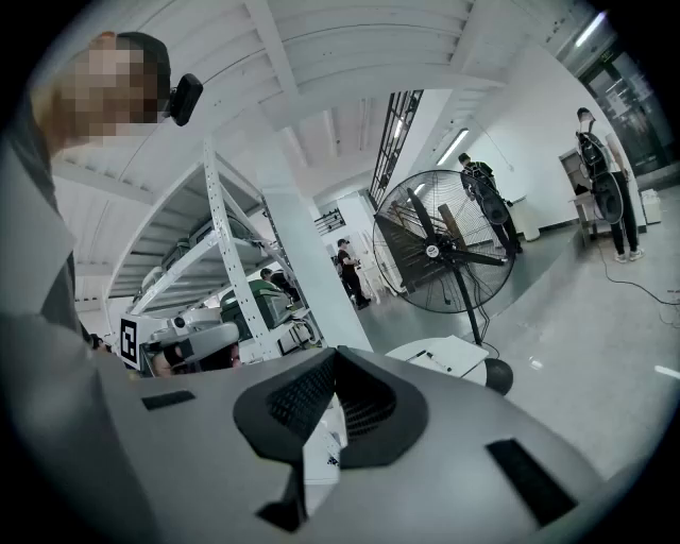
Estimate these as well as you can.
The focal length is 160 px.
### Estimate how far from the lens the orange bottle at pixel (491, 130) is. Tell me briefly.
I can't see the orange bottle here.

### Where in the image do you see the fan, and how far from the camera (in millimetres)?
(441, 251), 731mm

